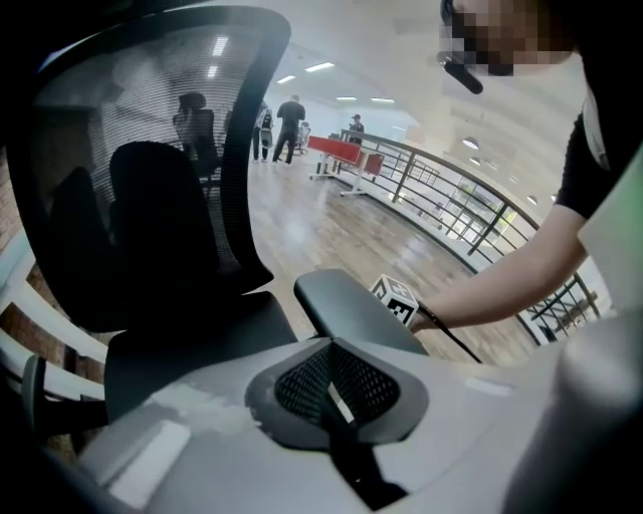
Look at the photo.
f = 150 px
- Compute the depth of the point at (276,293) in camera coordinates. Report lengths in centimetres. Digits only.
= 90.1
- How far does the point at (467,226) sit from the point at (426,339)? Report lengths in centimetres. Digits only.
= 190.3
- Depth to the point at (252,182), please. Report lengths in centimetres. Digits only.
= 207.5
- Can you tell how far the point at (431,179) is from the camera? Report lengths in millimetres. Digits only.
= 1867
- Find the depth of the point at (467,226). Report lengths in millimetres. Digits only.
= 1700
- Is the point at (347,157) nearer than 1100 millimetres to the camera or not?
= No.
